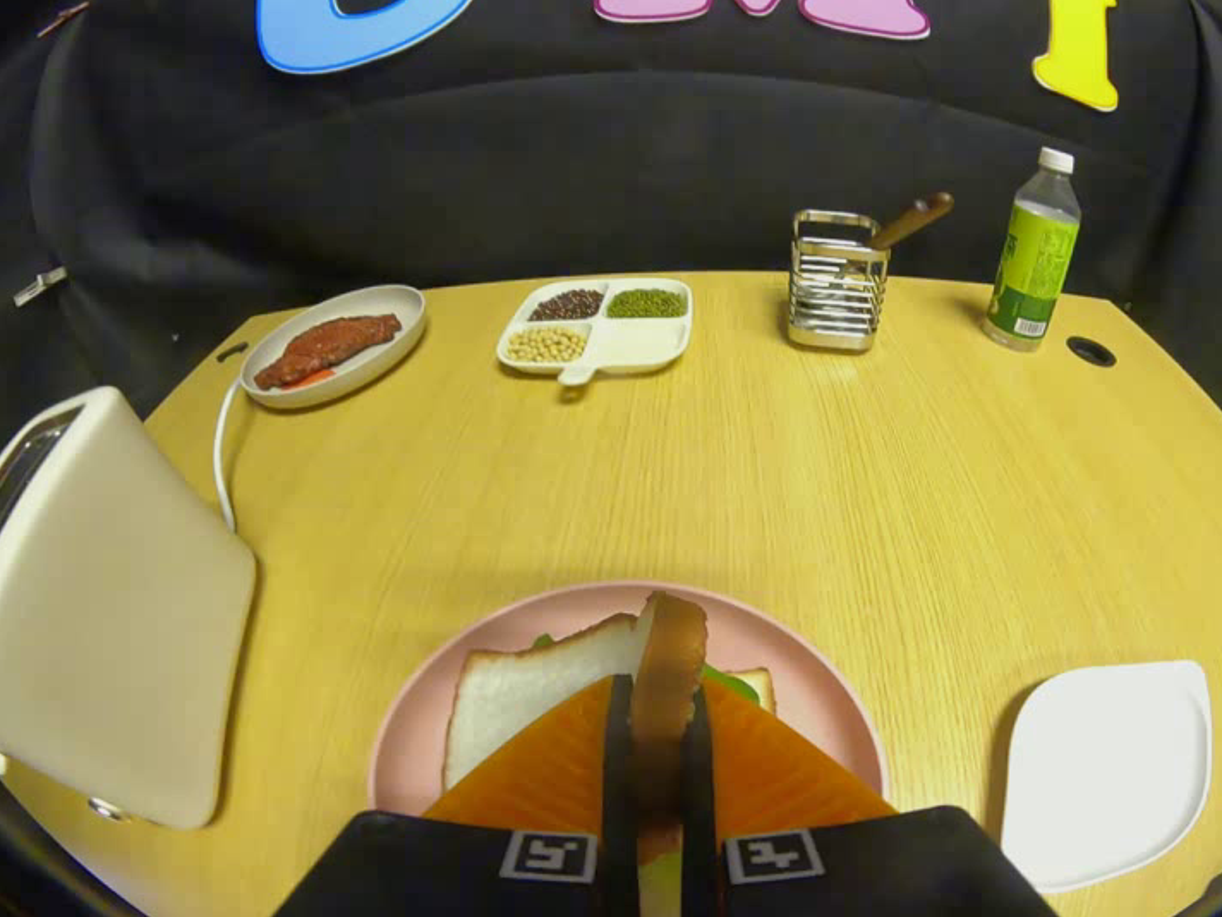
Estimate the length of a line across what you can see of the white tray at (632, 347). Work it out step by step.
Actual span ≈ 15.5 cm
Edge pixels: (499, 335), (691, 327)
Apparent span = sqrt((691 - 499)^2 + (335 - 327)^2) = 192 px
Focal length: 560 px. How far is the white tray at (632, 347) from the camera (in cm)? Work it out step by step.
Distance from the camera = focal length * actual span / apparent span = 560 * 15.5 / 192 = 45.2 cm
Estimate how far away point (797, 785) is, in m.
0.09
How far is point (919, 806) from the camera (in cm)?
17.6
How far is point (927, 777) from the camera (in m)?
0.18
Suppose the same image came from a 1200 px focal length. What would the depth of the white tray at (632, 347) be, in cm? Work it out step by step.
Distance from the camera = focal length * actual span / apparent span = 1200 * 15.5 / 192 = 96.9 cm
